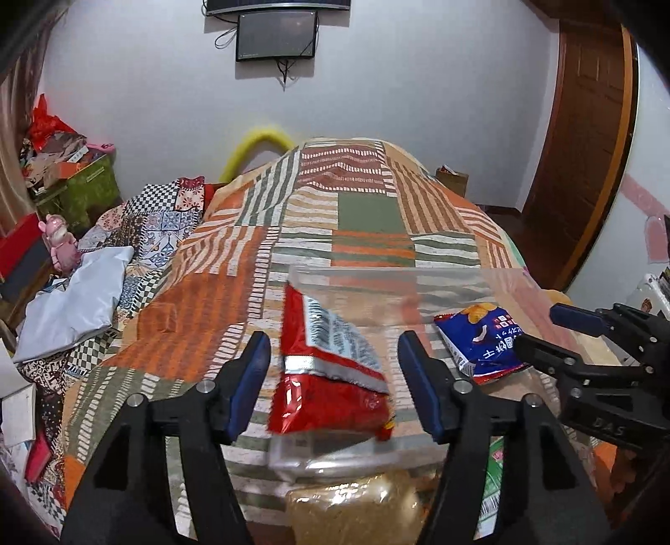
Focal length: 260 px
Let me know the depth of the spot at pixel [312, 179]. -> 46.5 cm.
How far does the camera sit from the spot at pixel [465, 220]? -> 43.1 cm.
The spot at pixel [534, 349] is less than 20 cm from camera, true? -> Yes.
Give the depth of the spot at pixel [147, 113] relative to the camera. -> 95.0 cm.
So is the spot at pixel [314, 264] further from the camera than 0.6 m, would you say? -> No.
